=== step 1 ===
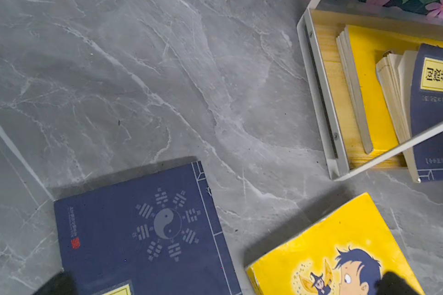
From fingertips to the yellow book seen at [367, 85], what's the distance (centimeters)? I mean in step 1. 29.9 cm.
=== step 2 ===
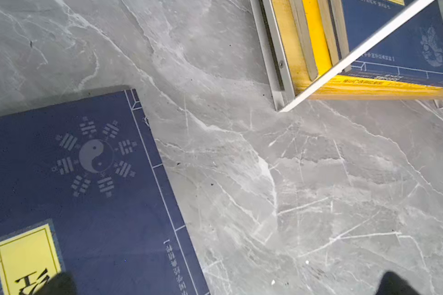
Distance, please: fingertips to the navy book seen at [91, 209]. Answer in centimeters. 16.0 cm.
